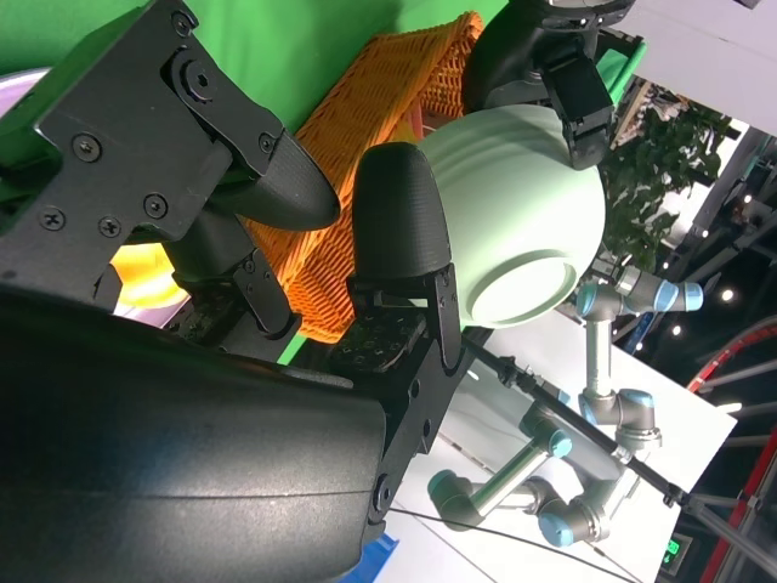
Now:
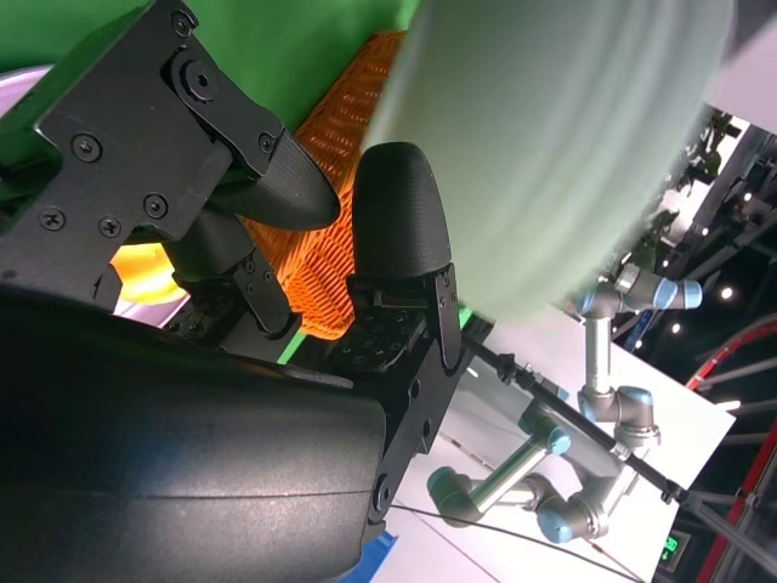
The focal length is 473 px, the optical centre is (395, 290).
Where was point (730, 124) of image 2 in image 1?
[729, 126]
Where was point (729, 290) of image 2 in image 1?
[729, 292]
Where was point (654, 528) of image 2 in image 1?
[656, 532]
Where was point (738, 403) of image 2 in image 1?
[740, 406]
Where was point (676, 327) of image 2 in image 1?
[677, 329]
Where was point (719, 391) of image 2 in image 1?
[720, 393]
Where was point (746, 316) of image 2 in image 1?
[747, 318]
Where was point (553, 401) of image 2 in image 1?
[553, 404]
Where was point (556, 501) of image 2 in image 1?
[557, 504]
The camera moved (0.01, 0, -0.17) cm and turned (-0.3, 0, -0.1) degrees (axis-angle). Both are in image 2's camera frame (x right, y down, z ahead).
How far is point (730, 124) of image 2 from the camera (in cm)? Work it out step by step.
Same point in image 1: (729, 126)
Lens distortion: small
With the camera's turn undone = (729, 126) rotated by (0.3, 0, 0.1) degrees = (730, 124)
Disparity in x = 730 - 730 = 0 px, too small to triangulate
Depth ~ 406.4 cm
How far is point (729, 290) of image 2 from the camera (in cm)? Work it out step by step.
Same point in image 1: (729, 292)
Lens distortion: small
With the camera's turn undone = (729, 292) rotated by (0.3, 0, 0.1) degrees = (729, 290)
Disparity in x = 729 - 729 = 0 px, too small to triangulate
Depth ~ 522.3 cm
